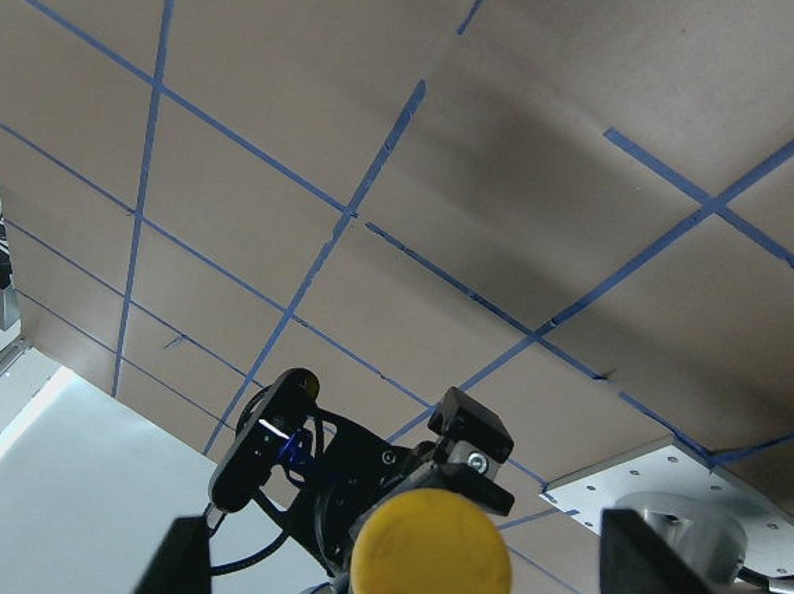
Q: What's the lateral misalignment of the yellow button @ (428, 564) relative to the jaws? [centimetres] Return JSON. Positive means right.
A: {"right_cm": 0.7}
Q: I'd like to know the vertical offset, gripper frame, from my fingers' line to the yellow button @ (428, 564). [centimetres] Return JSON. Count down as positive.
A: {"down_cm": 1.0}
